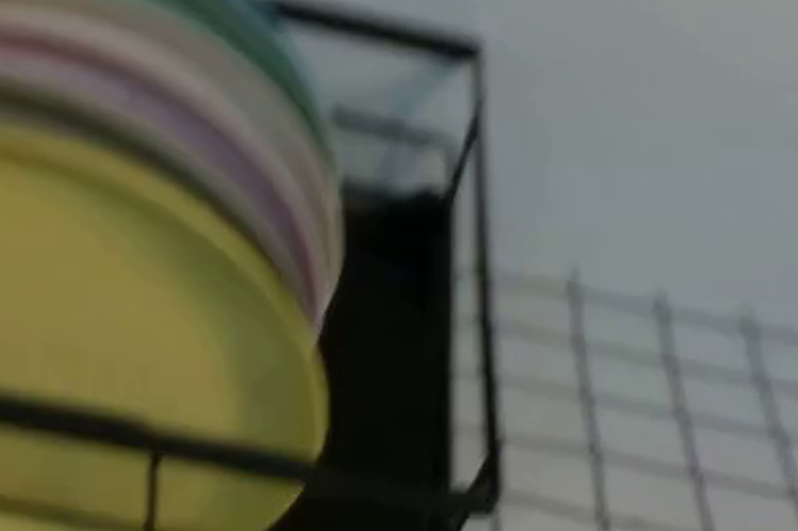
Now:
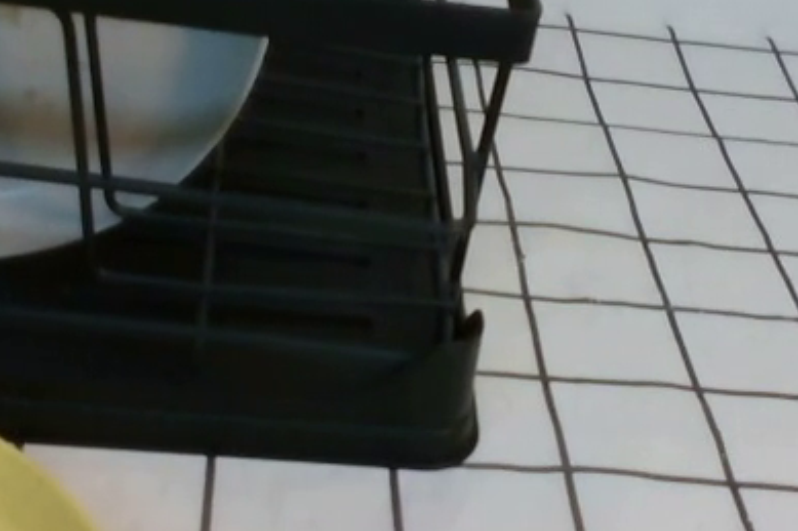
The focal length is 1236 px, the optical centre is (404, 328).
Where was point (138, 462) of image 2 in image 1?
out of view
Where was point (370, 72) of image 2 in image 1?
[400, 340]
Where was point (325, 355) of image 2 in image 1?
out of view
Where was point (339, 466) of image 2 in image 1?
out of view
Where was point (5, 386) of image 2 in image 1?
out of view
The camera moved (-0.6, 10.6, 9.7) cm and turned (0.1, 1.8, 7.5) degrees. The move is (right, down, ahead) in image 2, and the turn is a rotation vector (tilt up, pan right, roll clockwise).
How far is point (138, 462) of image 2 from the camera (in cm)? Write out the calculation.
In image 1: out of view, so can't triangulate
Estimated depth ≈ 33.0 cm
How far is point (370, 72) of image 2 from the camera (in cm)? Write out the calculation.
In image 1: (400, 340)
Lens distortion: small
Without the rotation = (400, 340) rotated by (-0.1, -1.8, -7.5) degrees = (363, 345)
Disparity in y = 345 - 72 = 273 px
Pixels from centre = 345 - 328 = 17 px
Depth = (focal length * move down - pixels from centre * move ahead) / disparity = (1236 * 10.6 - 17 * 9.7) / 273 = (13101.6 - 164.9) / 273 = 12936.7 / 273 = 47.4 cm
